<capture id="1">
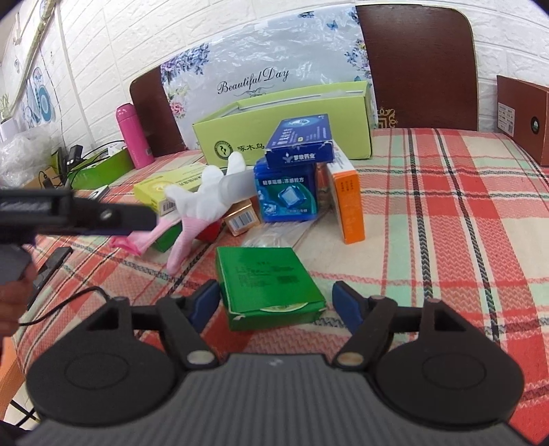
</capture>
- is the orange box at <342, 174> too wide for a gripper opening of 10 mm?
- yep
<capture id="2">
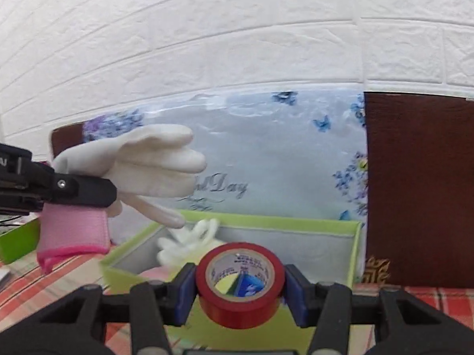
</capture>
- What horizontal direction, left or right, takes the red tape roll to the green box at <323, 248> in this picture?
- right
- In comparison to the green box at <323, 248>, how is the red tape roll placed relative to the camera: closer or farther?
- closer
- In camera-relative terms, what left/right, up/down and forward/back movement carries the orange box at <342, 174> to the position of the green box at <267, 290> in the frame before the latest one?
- 53 mm to the left, then 71 mm down, then 49 mm back
